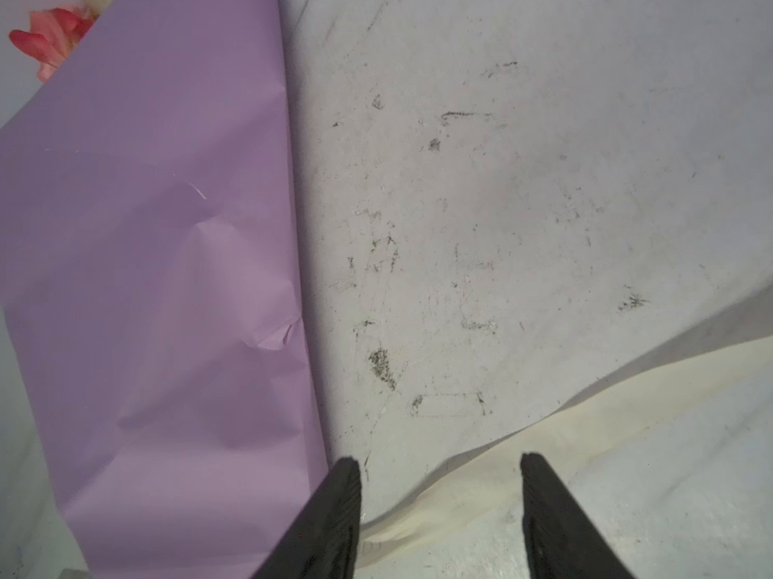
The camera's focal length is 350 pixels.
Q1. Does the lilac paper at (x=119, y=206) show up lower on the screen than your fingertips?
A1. No.

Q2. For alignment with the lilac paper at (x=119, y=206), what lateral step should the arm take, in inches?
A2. Left by 8.9 in.

